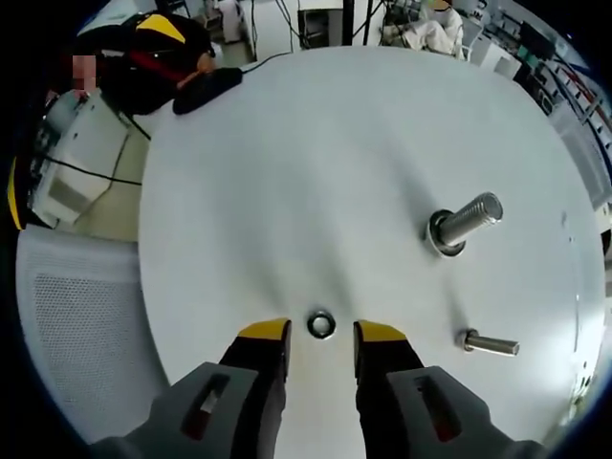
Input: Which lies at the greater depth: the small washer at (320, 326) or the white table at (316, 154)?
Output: The white table
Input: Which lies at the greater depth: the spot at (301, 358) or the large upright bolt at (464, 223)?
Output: The spot at (301, 358)
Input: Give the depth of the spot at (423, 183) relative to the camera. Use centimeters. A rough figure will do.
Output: 16 cm
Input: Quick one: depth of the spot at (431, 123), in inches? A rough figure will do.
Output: 7 in
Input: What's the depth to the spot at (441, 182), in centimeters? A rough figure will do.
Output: 16 cm
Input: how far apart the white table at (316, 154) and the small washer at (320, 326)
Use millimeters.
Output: 142 mm
